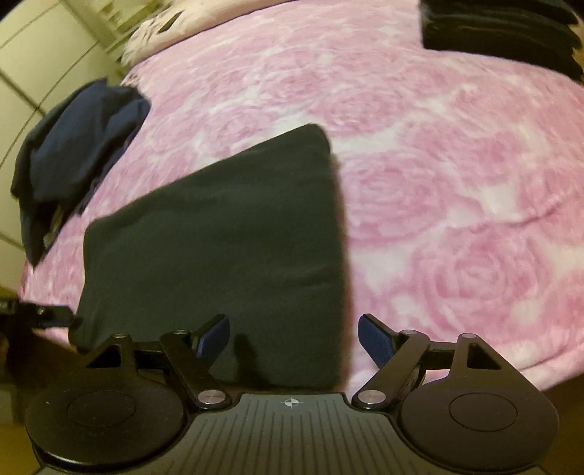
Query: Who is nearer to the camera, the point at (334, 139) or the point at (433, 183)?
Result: the point at (433, 183)
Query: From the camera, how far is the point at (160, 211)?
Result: around 25.9 centimetres
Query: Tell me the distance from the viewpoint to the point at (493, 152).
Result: around 22.1 centimetres
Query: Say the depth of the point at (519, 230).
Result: around 18.0 centimetres
